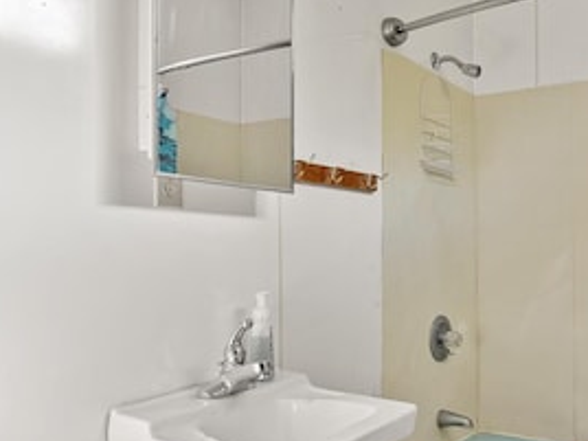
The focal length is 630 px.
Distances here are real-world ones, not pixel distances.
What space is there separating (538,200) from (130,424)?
6.06ft

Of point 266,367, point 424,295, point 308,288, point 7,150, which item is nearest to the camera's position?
point 7,150

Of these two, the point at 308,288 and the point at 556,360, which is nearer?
the point at 308,288

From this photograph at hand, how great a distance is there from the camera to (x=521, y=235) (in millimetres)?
2509

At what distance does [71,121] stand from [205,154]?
0.30m

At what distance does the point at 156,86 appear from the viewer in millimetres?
1414

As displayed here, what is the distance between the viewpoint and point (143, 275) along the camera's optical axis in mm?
1399

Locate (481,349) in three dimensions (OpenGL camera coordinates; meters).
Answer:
(0.81, -0.56, -2.58)

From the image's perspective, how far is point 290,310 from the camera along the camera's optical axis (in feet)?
5.68

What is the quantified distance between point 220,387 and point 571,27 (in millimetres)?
1999

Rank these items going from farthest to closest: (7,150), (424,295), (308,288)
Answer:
1. (424,295)
2. (308,288)
3. (7,150)

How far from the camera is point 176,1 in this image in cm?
148

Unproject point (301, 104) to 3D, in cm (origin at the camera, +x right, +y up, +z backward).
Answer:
(3, 32, -182)

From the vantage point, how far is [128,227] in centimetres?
138

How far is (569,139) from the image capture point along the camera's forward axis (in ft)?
7.89

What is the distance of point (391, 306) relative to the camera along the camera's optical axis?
209 cm

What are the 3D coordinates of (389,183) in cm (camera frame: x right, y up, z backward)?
(33, 12, -212)

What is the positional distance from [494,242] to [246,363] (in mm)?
1477

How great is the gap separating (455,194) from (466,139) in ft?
0.85

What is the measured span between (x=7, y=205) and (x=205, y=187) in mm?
452

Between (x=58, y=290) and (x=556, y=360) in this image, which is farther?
(x=556, y=360)

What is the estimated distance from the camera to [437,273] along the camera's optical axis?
237 centimetres

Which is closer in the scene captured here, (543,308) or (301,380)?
(301,380)
